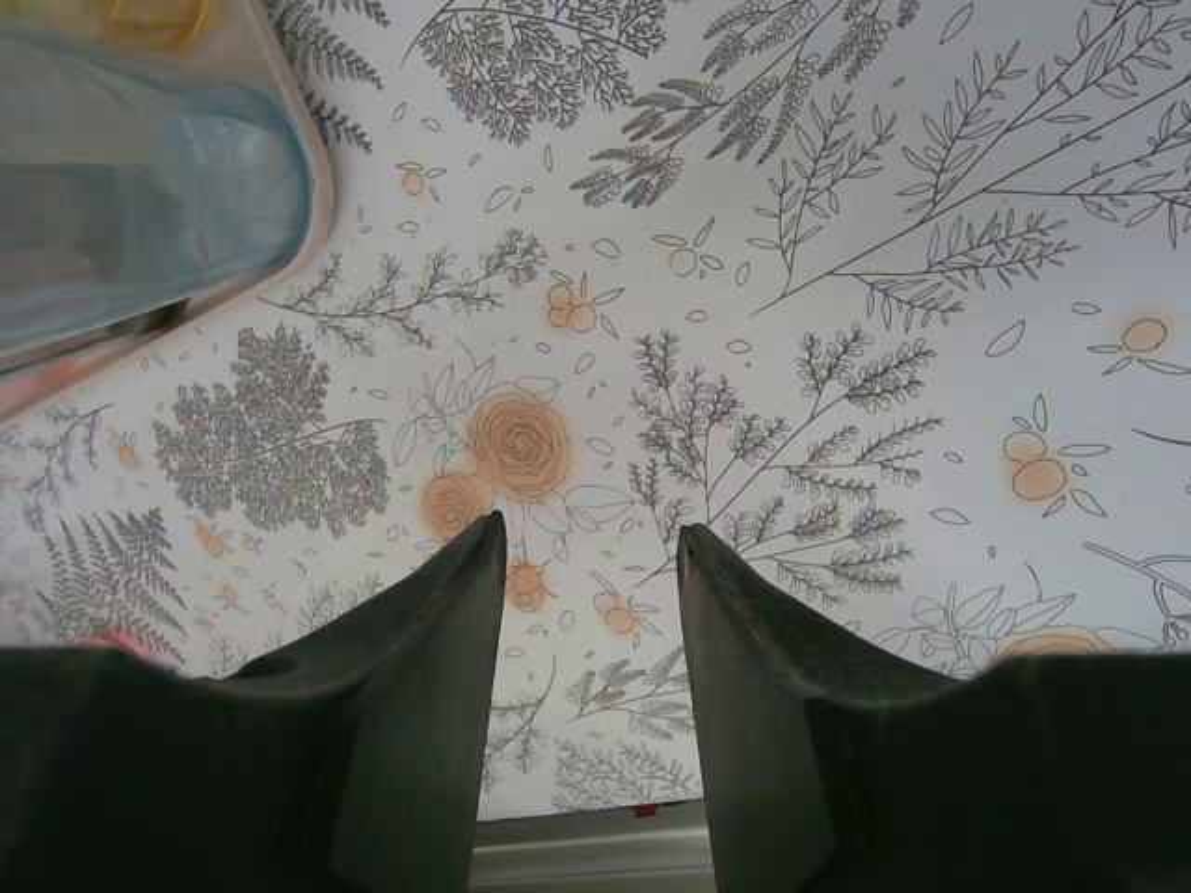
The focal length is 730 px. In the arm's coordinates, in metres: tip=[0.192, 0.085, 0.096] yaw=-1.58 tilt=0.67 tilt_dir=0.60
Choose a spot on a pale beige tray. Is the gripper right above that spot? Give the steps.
Pale beige tray: pixel (237, 51)
Spot straight below the gripper: (712, 420)
Error right in the picture ~ -0.162 m
Error up in the picture ~ 0.111 m
Picture right, in the arm's axes = (cos(yaw), sin(yaw)) = (cos(-1.58), sin(-1.58)) = (-0.009, -1.000)
Picture up, in the arm's axes = (-sin(yaw), cos(yaw)) = (1.000, -0.009)
Move = error right * picture right + error up * picture up = -0.162 * (-0.009, -1.000) + 0.111 * (1.000, -0.009) = (0.112, 0.161) m
New position = tip + move = (0.192, 0.085) + (0.112, 0.161) = (0.304, 0.246) m
Distance to move = sqrt(0.112**2 + 0.161**2) = 0.196 m
Lined up (within 0.02 m)? 0.196 >= 0.02, so no
